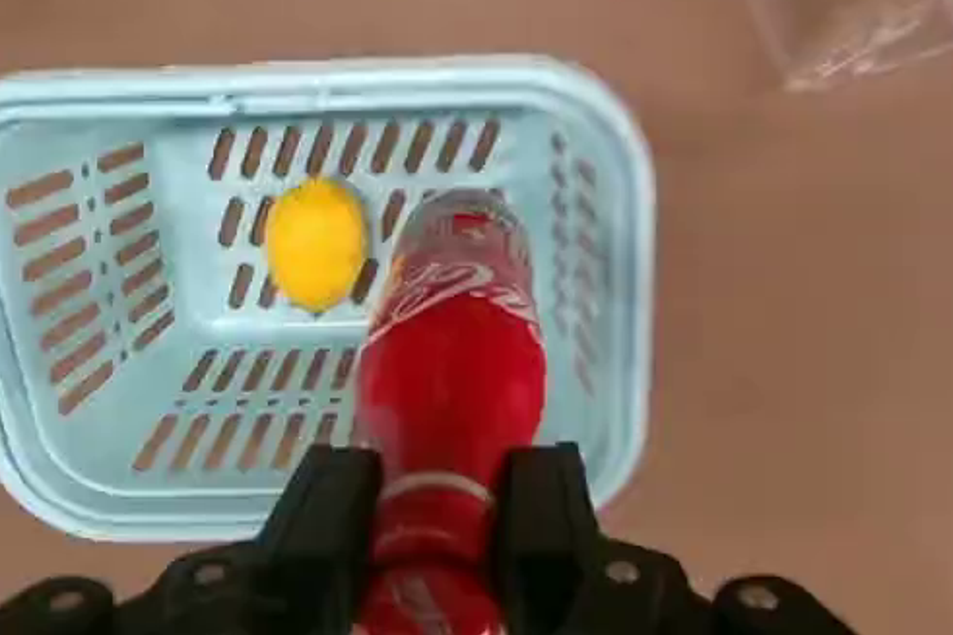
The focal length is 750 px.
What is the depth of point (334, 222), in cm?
46.1
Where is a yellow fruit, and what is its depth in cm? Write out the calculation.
Position in the image: (315, 241)
Endpoints: (316, 175), (316, 311)
Apparent span = 311 - 175 = 136 px
Real span ≈ 8.6 cm
Distance from the camera = focal length * real span / apparent span = 750 * 8.6 / 136 = 47.4 cm
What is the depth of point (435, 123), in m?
0.49
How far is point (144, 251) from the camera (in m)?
0.48
